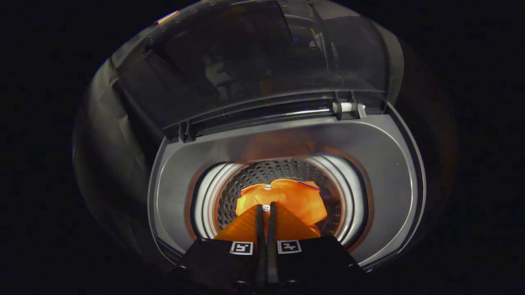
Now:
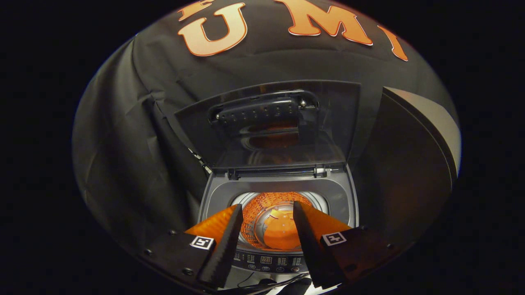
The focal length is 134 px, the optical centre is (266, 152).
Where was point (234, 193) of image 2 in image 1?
[199, 166]
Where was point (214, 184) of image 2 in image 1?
[167, 154]
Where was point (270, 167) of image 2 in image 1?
[245, 107]
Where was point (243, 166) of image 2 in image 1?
[200, 113]
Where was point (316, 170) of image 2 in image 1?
[338, 107]
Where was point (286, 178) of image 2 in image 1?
[278, 126]
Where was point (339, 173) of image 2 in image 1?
[379, 116]
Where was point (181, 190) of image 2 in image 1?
hidden
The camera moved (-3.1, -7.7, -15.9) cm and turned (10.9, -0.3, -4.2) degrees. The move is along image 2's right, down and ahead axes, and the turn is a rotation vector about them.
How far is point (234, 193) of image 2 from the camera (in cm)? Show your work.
Same point in image 1: (199, 166)
Lens distortion: too large to triangulate
Depth by eye ~ 38.2 cm
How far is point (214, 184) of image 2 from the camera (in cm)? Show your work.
Same point in image 1: (167, 154)
Lens distortion: too large to triangulate
Depth by eye ~ 35.6 cm
